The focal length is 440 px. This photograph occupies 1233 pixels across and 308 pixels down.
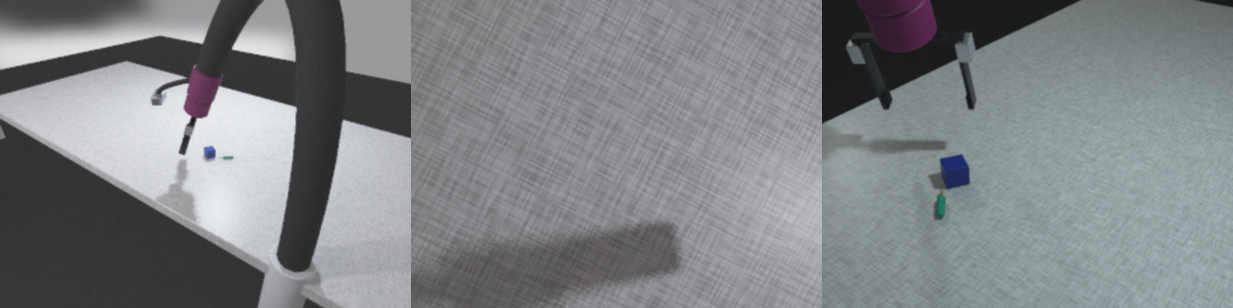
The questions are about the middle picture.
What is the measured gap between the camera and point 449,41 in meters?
0.19

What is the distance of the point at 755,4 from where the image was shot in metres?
0.19

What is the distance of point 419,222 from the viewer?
7.56 inches

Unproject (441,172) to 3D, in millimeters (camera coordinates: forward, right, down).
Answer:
(191, -74, 8)

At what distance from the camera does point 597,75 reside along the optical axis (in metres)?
0.19

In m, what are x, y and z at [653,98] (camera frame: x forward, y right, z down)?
(0.192, 0.016, -0.025)

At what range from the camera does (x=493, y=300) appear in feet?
0.64

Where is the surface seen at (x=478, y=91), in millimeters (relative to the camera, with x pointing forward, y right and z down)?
(190, -58, -26)

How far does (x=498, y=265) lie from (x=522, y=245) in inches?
0.52

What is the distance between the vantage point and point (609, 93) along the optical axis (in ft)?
0.63

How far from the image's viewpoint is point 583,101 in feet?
0.63

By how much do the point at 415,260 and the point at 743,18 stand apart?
0.18 metres

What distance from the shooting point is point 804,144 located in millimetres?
195

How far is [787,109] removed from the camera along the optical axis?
0.19 meters
